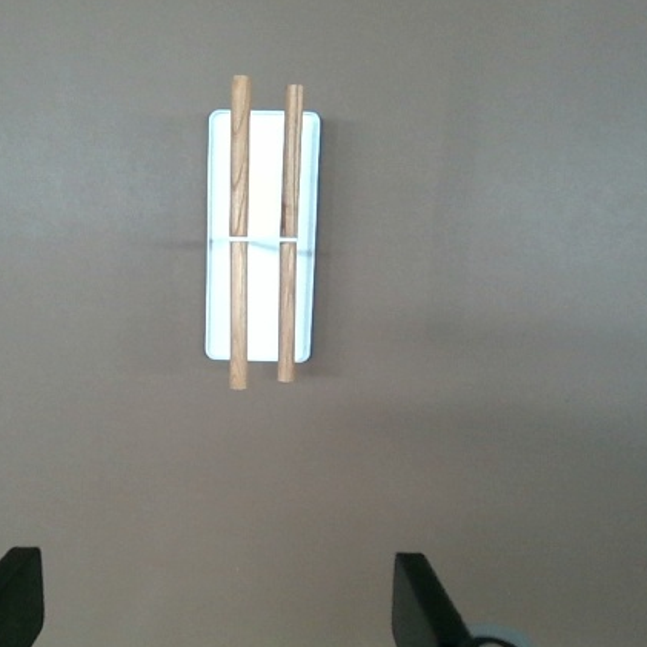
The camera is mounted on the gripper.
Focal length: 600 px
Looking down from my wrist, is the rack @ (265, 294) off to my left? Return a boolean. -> False
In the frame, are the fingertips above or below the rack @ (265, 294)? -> Below.
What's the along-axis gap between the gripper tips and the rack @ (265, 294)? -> Approximately 15.7 in.
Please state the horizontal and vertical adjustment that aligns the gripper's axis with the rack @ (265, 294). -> Right: 0.7 in / up: 3.5 in.
